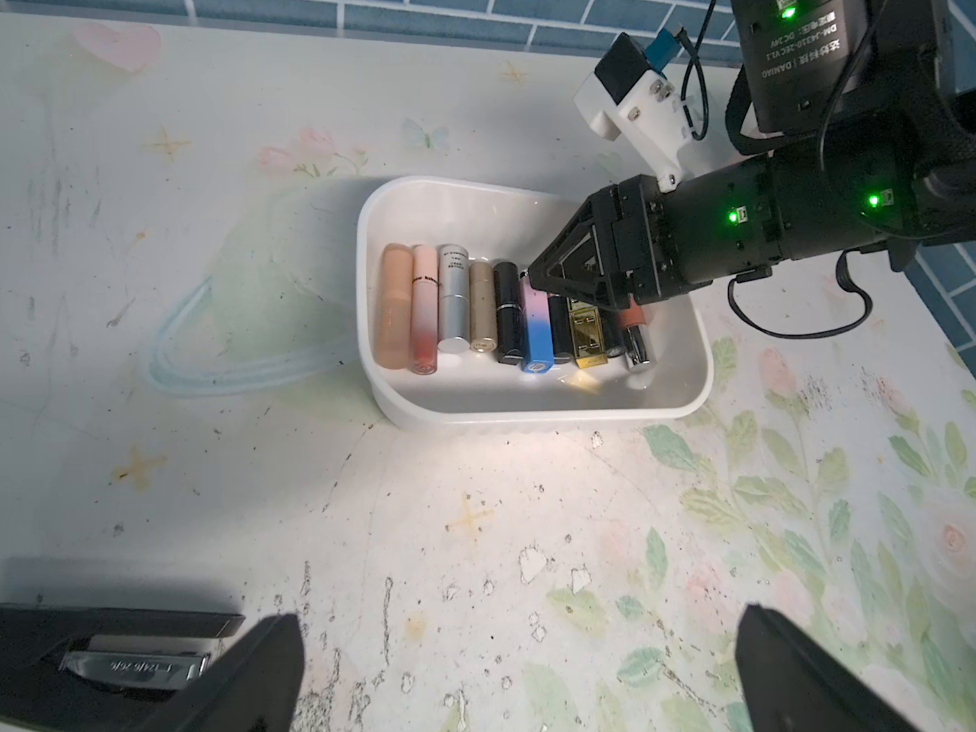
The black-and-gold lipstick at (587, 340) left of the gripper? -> nope
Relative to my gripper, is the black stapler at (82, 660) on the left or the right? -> From what I can see, left.
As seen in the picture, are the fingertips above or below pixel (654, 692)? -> The fingertips appear above pixel (654, 692) in the picture.
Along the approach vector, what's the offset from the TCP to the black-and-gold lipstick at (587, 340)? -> 0.248 m or so.
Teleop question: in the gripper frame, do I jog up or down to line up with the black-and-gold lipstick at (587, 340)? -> The gripper should go down.
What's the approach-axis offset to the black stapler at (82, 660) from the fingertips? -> 0.061 m along the approach axis.
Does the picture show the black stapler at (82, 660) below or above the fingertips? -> In the picture, the black stapler at (82, 660) is below the fingertips.
